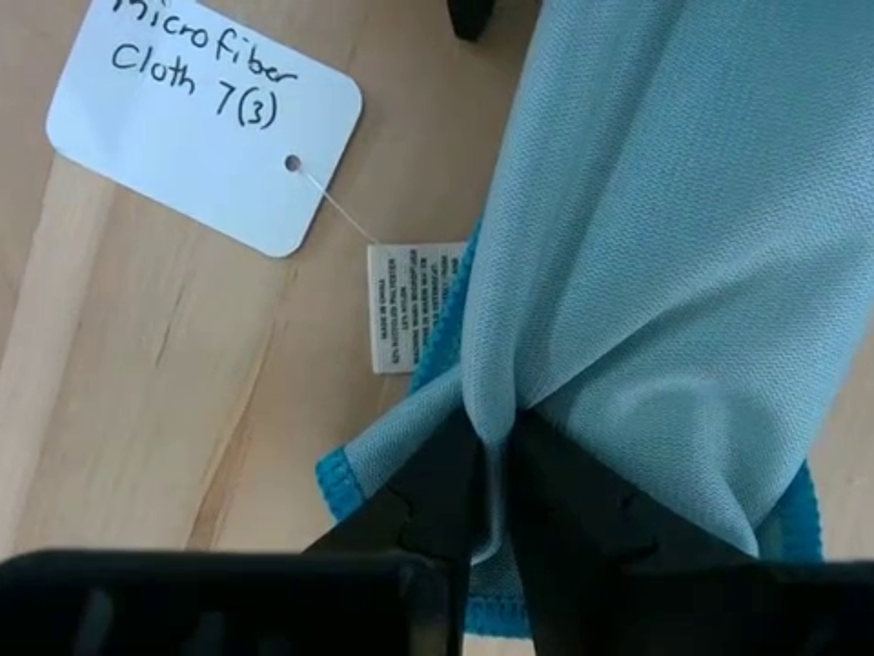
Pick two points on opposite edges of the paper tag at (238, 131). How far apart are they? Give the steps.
True size ≈ 4.6 cm
Edge pixels: (72, 51), (331, 176)
Size in the image = √((331 - 72)² + (176 - 51)²) = 288 px
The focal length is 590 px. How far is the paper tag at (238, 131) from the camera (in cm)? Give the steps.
Depth = focal length × true size / size in the image = 590 × 4.6 / 288 = 9.4 cm
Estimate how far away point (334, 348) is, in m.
0.102
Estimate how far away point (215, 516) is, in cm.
10.4
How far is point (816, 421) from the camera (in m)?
0.095
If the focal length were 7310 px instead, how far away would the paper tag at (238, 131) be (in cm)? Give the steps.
Depth = focal length × true size / size in the image = 7310 × 4.6 / 288 = 116.8 cm
